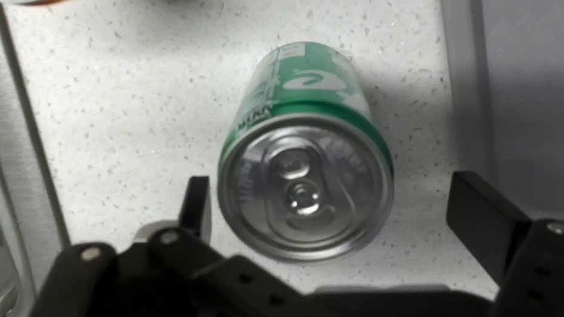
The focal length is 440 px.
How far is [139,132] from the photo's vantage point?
0.802 ft

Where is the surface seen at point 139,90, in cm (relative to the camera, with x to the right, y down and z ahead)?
(-7.7, -3.7, 23.4)

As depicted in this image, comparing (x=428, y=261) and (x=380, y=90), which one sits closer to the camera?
(x=380, y=90)

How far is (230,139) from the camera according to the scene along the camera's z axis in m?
0.139

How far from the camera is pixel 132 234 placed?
0.275m

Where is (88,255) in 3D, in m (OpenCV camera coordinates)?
(-0.046, 0.023, 0.102)

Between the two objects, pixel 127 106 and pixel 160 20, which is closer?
pixel 160 20

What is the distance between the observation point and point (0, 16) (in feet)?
0.715

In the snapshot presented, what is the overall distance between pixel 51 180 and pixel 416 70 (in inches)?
8.59

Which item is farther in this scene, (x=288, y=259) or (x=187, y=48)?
(x=187, y=48)

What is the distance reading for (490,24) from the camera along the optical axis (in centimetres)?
21.1

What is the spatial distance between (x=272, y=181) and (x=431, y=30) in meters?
0.127

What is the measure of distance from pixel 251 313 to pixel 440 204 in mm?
197

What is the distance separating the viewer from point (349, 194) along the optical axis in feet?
0.456

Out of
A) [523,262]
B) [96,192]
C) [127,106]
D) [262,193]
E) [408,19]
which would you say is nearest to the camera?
[523,262]

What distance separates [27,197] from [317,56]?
0.201 m

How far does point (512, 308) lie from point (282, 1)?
0.169 meters

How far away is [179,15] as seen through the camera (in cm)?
21.6

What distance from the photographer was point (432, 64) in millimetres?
222

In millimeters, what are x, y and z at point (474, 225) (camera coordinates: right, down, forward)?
(61, 21, 148)

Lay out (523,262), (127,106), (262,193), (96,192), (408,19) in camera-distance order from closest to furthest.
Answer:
(523,262) → (262,193) → (408,19) → (127,106) → (96,192)

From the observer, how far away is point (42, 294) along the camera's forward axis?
8.9cm
